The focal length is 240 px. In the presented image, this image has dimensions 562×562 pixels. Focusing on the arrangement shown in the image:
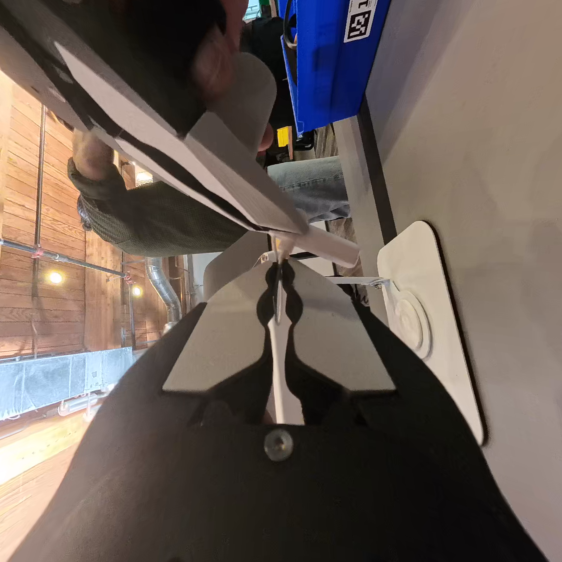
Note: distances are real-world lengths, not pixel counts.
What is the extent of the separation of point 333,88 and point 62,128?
4178 millimetres

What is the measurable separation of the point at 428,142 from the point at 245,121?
21.3cm

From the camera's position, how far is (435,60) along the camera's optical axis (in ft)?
0.659

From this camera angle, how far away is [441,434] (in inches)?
2.13

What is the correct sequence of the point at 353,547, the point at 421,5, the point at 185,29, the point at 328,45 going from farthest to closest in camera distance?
the point at 328,45 → the point at 421,5 → the point at 185,29 → the point at 353,547

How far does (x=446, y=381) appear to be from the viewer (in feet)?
0.812

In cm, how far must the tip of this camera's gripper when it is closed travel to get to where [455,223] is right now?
16.9

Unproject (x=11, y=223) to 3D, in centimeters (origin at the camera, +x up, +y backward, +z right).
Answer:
(54.6, -224.9, -257.3)

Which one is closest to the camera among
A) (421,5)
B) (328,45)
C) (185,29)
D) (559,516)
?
(185,29)

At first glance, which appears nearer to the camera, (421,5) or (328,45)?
(421,5)

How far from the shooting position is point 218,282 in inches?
16.96

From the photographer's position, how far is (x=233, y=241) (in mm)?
952

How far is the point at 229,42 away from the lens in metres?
0.098

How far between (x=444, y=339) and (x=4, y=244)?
8.491 feet

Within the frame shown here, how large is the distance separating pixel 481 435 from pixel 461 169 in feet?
0.743

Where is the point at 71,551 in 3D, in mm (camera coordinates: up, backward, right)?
(-42, -37, -33)

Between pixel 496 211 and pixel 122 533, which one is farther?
pixel 496 211

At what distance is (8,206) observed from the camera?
224.4 centimetres

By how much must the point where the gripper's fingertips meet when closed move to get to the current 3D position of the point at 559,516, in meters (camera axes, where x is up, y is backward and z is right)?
(-0.162, -0.009, 0.179)

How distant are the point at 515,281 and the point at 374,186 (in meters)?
0.260

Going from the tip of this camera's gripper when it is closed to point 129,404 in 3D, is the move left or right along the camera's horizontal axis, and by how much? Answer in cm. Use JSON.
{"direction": "left", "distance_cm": 3.9}

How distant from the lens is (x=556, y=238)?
131mm

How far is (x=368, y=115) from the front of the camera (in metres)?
0.350

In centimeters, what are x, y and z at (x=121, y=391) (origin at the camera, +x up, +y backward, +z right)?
(-2.9, -6.3, -4.2)

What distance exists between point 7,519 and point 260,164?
3395 mm

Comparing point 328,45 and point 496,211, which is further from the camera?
point 328,45

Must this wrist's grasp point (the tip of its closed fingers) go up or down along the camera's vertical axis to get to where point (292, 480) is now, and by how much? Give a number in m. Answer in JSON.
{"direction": "down", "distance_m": 0.048}
